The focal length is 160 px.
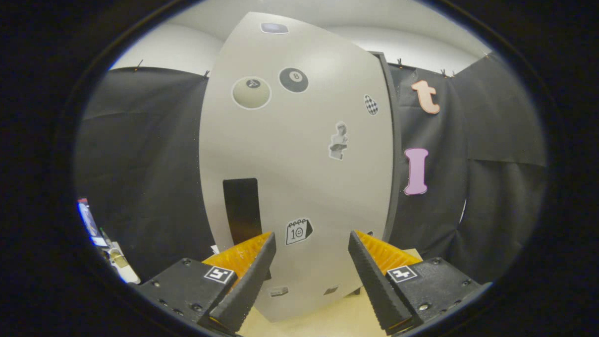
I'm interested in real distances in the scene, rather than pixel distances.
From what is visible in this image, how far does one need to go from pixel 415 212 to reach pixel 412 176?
0.272 metres

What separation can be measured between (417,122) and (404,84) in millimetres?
327

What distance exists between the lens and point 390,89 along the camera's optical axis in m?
0.317

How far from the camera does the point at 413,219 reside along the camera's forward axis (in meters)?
0.772

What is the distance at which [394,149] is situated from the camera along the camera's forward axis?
34.1cm

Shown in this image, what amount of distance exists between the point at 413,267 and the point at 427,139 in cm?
100.3

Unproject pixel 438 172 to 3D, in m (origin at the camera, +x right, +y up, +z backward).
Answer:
(0.853, -0.023, -0.698)

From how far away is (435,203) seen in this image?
2.323ft

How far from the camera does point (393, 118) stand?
33.1cm

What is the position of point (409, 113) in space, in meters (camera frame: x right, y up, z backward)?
(0.672, 0.394, -0.749)

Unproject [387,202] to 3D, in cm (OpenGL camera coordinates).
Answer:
(22.4, -10.0, -35.3)

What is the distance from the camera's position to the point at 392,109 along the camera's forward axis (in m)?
0.326

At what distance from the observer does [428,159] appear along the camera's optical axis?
2.383 feet

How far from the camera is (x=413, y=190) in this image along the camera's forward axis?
0.771 metres

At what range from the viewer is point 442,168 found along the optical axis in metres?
0.686
